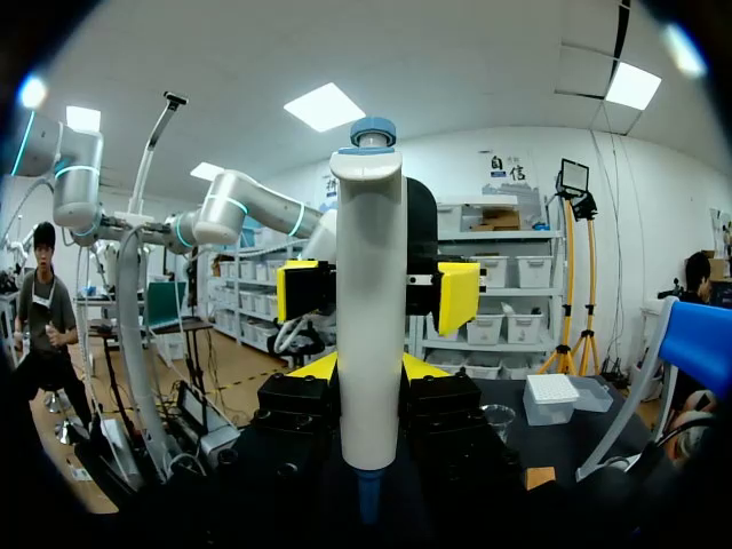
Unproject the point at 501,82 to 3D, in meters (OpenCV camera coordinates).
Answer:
(1.101, -1.548, 1.358)

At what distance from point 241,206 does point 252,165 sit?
3316mm

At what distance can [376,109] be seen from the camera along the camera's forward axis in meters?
2.00

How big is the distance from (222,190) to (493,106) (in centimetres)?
237.5

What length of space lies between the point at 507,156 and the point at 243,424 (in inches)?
127.82

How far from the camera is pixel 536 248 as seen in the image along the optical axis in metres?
1.79

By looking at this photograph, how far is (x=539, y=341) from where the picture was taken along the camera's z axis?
1459 millimetres

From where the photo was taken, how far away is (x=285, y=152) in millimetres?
2872

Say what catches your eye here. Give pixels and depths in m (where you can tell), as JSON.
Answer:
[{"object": "white tip box", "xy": [550, 395], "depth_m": 0.323}, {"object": "clear beaker", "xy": [498, 421]}]

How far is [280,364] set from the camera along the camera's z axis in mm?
2488

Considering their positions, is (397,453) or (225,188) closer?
(397,453)

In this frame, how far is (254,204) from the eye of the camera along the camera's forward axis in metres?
0.54

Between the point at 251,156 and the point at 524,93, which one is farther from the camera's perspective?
the point at 251,156

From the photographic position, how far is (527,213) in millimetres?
1883

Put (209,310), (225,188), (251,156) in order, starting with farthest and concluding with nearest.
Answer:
(209,310), (251,156), (225,188)

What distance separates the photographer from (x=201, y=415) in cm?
76.7

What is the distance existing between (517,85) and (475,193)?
1185 mm

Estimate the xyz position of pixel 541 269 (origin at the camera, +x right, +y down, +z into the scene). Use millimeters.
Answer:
(1220, 16, 1412)
